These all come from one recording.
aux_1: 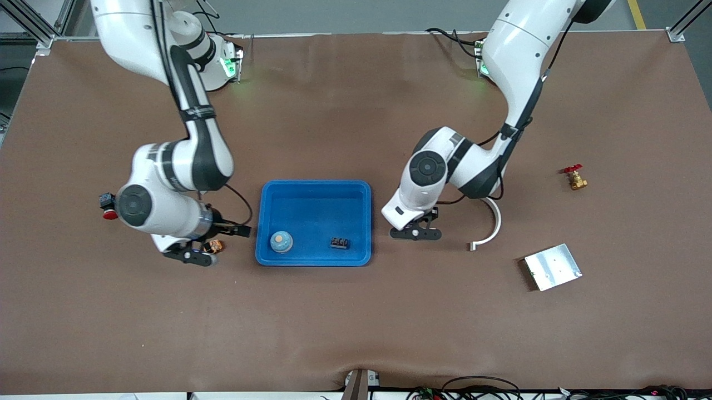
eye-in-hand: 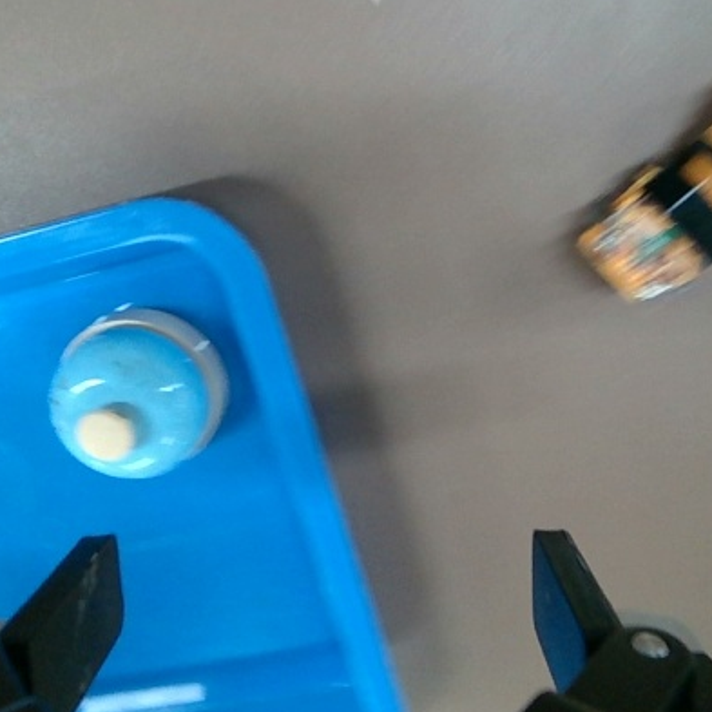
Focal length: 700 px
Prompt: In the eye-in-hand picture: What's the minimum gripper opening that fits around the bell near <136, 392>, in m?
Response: About 0.063 m

